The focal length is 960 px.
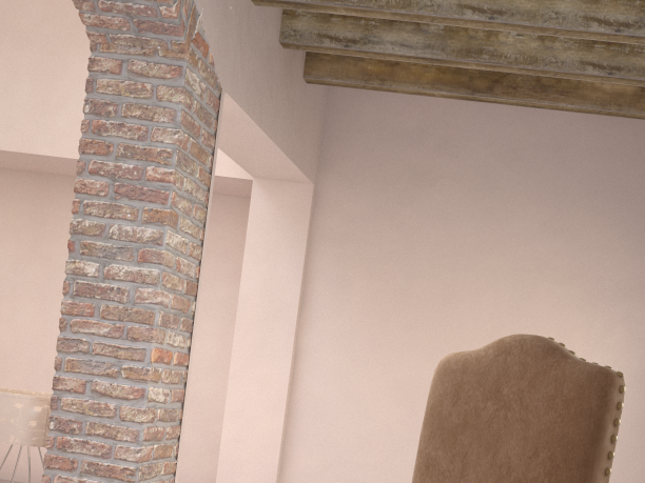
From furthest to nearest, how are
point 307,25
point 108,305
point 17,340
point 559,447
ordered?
point 17,340 > point 307,25 > point 108,305 > point 559,447

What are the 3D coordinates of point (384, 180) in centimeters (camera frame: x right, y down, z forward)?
(39, -37, 615)

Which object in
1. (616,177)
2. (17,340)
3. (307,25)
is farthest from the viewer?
(17,340)

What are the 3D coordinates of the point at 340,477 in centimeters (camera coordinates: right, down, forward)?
(10, 147, 590)

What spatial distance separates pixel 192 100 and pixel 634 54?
2.17 m

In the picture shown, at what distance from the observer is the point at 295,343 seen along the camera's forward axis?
6.07 m

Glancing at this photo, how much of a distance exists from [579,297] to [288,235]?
72.4 inches

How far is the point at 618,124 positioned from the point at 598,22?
174cm

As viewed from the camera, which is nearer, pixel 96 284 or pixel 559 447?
pixel 559 447

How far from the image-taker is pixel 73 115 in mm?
6625

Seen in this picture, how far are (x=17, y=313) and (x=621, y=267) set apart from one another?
430 centimetres

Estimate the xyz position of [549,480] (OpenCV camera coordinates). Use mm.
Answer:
(440, 457, 1787)

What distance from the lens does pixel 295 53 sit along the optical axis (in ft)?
18.0

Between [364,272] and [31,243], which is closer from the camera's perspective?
[364,272]

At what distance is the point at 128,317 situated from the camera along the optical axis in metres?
3.87

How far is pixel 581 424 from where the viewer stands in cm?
178

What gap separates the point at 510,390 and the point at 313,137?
4.22 metres

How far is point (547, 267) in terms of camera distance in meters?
5.86

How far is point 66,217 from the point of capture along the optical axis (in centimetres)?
728

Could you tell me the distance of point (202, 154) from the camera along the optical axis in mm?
4212

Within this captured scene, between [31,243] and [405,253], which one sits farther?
[31,243]

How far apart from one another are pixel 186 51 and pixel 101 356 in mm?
1219

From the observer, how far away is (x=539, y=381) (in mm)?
1891
